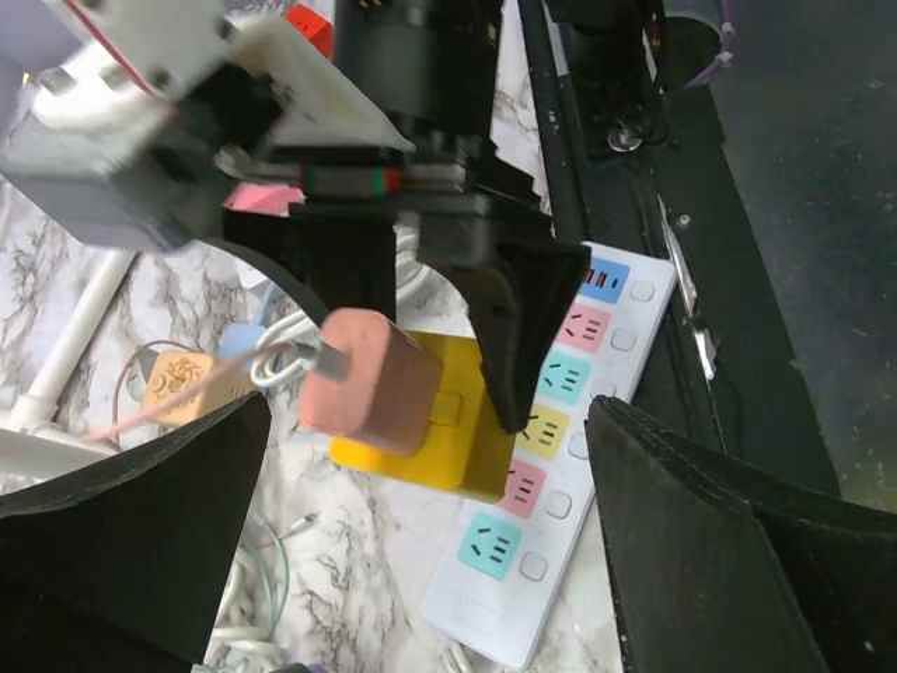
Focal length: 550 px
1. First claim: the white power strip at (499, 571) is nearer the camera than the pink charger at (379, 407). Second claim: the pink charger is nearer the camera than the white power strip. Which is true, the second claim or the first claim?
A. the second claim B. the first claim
A. the second claim
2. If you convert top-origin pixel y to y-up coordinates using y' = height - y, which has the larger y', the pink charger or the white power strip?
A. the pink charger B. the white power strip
A. the pink charger
